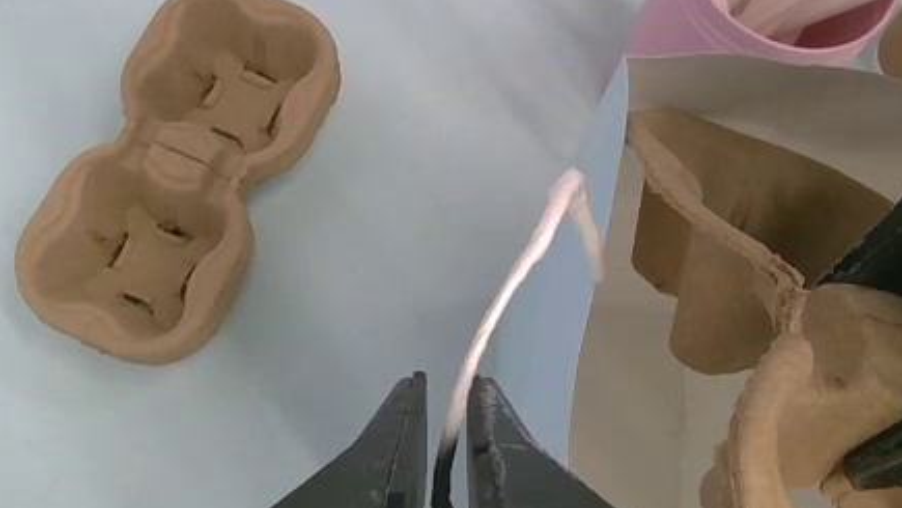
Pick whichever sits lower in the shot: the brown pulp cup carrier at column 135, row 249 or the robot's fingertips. the robot's fingertips
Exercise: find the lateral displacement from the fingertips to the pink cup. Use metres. right: 0.114
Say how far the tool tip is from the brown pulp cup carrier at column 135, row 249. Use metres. 0.349
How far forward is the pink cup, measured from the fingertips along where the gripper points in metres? 0.269
